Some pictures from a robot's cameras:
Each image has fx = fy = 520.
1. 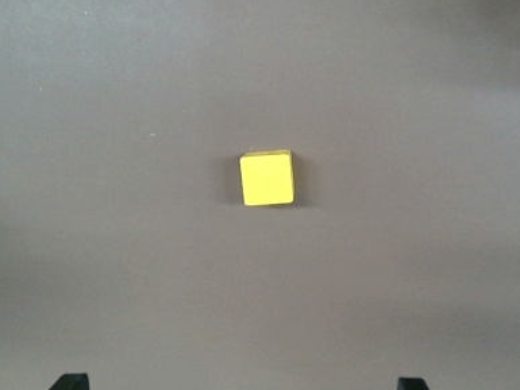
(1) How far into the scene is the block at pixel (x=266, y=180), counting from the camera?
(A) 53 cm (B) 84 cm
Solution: A
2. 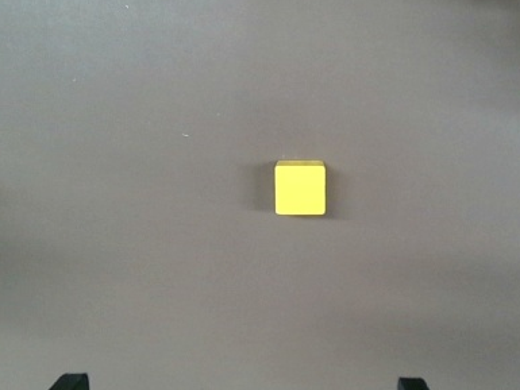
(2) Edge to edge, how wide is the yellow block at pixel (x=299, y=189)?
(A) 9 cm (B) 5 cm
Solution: B
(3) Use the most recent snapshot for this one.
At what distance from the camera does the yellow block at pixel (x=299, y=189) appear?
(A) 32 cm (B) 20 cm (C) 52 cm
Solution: C
